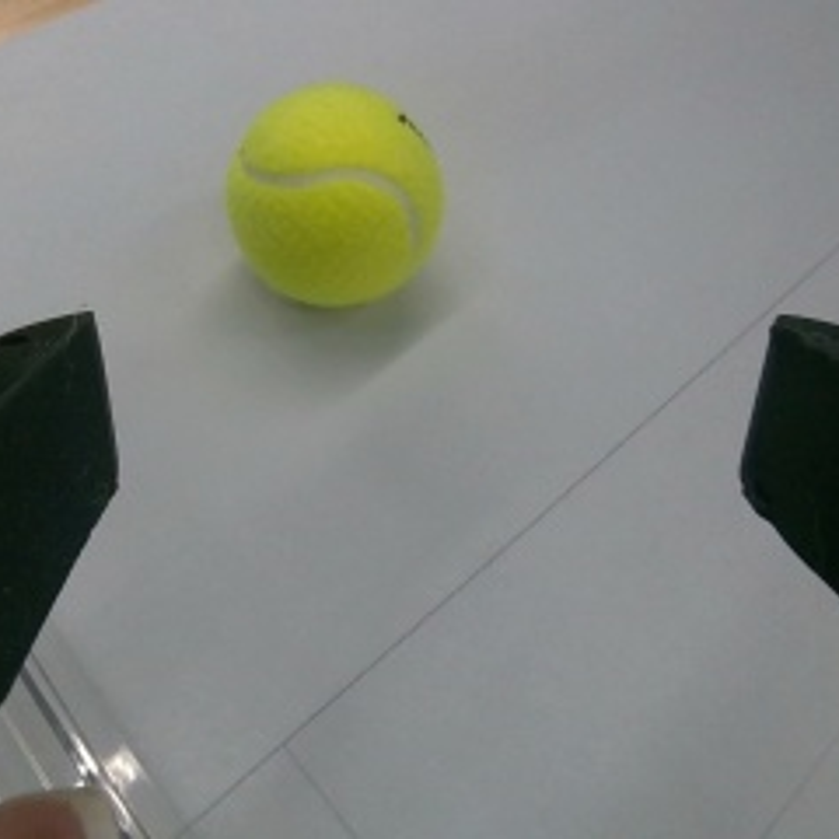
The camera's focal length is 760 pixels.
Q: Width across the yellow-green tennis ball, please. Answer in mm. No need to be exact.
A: Best guess: 61 millimetres.
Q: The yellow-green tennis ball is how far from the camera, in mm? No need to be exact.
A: About 205 millimetres from the camera.
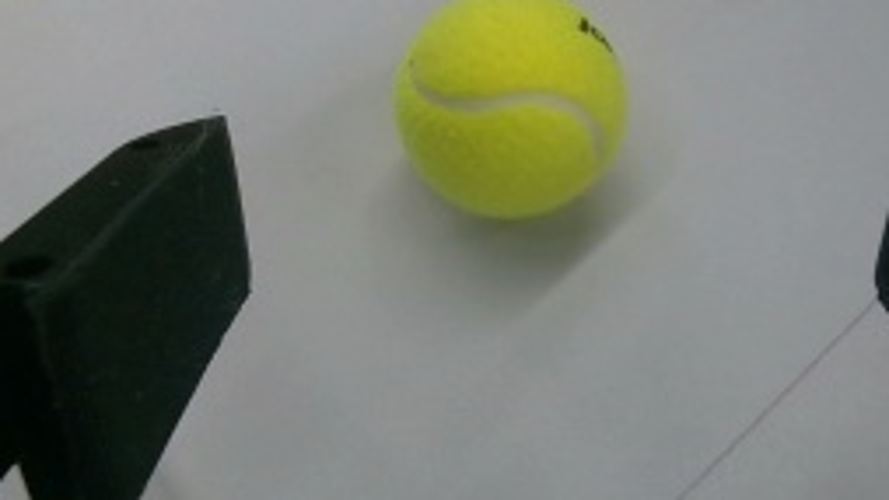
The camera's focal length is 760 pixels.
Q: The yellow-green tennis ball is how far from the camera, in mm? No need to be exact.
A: About 190 millimetres from the camera.
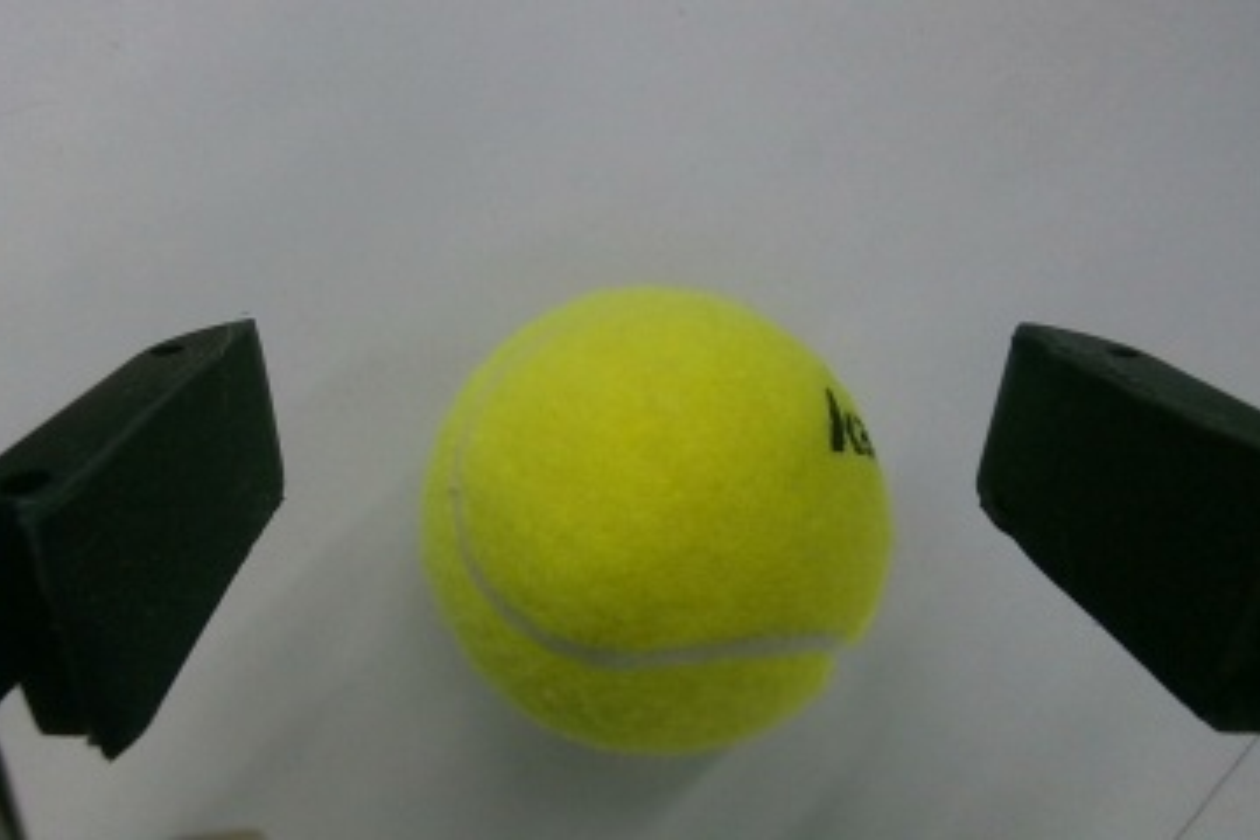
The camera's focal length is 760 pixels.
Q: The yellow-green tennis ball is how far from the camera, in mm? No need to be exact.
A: About 81 millimetres from the camera.
